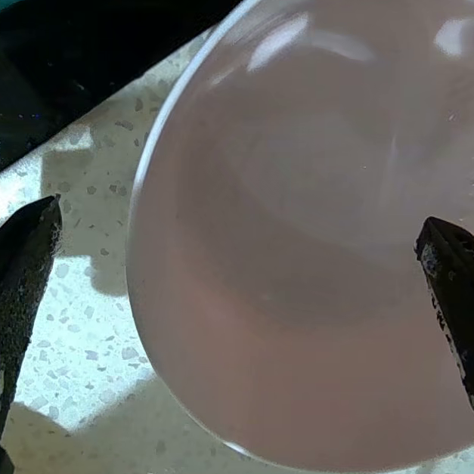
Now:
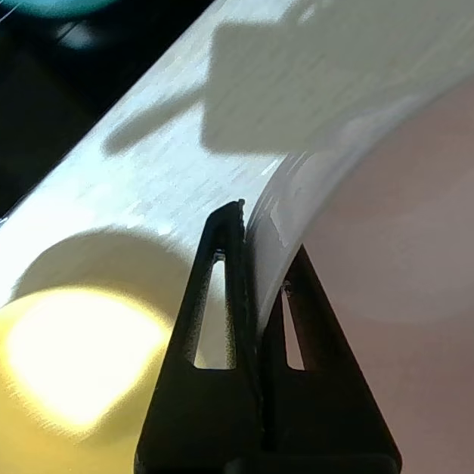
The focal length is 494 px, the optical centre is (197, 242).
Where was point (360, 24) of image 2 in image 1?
[419, 122]
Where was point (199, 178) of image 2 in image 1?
[113, 323]
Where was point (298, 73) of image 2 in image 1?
[306, 181]
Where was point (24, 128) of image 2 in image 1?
out of view
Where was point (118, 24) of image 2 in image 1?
out of view
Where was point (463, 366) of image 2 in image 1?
out of view
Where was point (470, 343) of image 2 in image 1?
out of view
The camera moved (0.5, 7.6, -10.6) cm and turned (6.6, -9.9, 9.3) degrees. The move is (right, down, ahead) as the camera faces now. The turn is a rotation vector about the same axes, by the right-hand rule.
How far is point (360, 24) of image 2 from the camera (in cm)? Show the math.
Match in image 1: (419, 122)
Lens distortion: small
With the camera's turn undone = (419, 122) rotated by (-6.6, 9.9, -9.3) degrees = (503, 129)
Parallax in x = 503 − 360 = 143 px
Pixels from centre = 503 − 197 = 306 px
Depth = (focal length × move right − pixels from centre × move ahead) ÷ parallax = (494 × 0.5 − 306 × (-10.6)) ÷ 143 = (247 − (-3243.6)) ÷ 143 = 3490.6 ÷ 143 = 24.4 cm
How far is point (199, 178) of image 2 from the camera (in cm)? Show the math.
Match in image 1: (113, 323)
Lens distortion: small
With the camera's turn undone = (113, 323) rotated by (-6.6, 9.9, -9.3) degrees = (217, 387)
Parallax in y = 387 − 178 = 209 px
Pixels from centre = 387 − 242 = 145 px
Depth = (focal length × move down − pixels from centre × move ahead) ÷ parallax = (494 × 7.6 − 145 × (-10.6)) ÷ 209 = (3754.4 − (-1537)) ÷ 209 = 5291.4 ÷ 209 = 25.3 cm
